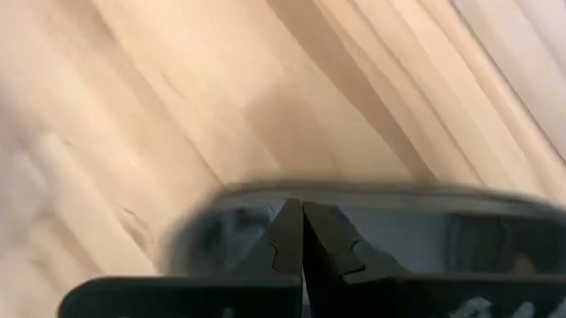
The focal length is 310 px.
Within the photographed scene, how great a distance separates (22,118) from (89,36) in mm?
91

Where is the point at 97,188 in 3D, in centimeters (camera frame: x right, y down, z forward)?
(-15.7, 2.5, 25.5)

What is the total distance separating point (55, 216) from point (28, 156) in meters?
0.056

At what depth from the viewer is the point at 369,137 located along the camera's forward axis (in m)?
0.242

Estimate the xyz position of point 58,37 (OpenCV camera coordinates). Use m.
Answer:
(-0.182, -0.098, 0.241)

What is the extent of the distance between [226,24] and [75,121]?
0.486ft

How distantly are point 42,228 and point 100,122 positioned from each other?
0.110 metres

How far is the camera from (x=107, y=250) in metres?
0.261

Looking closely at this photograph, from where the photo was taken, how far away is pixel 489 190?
0.243 m

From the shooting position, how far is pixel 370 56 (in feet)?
0.769

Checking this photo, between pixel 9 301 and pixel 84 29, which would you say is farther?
pixel 9 301

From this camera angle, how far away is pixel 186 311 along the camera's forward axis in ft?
0.115

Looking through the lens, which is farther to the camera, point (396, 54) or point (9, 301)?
point (9, 301)

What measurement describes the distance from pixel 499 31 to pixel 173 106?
252 mm

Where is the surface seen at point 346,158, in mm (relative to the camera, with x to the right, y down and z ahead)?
(50, 0, 244)

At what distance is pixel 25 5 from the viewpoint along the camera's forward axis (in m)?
0.239

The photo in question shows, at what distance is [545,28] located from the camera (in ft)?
0.742

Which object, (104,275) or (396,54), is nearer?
(396,54)

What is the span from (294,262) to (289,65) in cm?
19.8

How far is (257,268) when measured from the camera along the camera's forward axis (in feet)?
0.197

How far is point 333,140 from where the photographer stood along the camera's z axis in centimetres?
24.3
